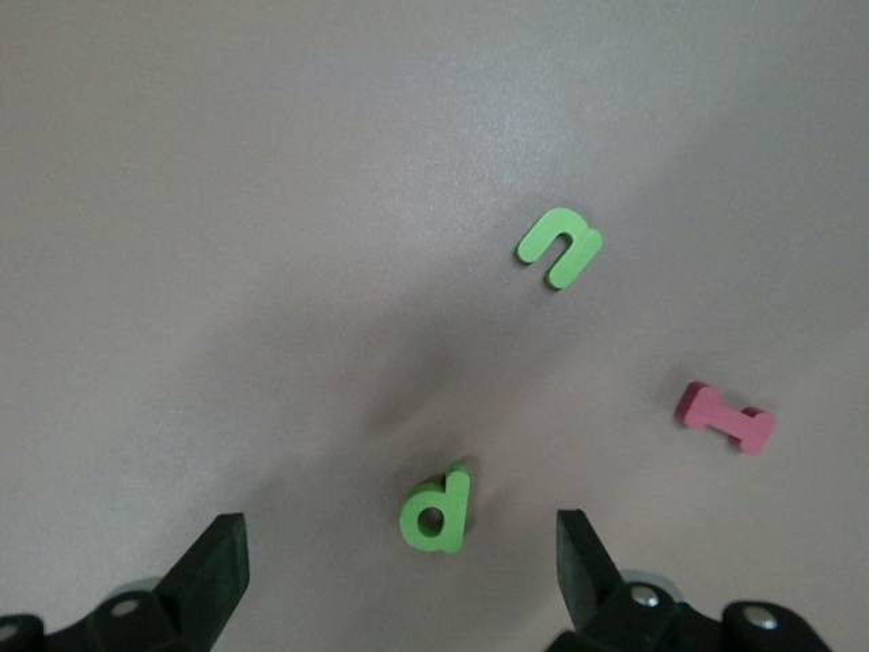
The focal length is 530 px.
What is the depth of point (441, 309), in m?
0.195
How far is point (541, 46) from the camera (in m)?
0.184
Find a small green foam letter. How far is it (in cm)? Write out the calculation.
Position in the image: (429, 499)
Endpoints: (405, 502), (466, 510)
Size in the image = sqrt((466 - 405)^2 + (510 - 502)^2) = 62 px
Real size: about 2.3 cm
Depth = focal length * real size / size in the image = 530 * 2.3 / 62 = 19.7 cm
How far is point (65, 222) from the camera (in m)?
0.192
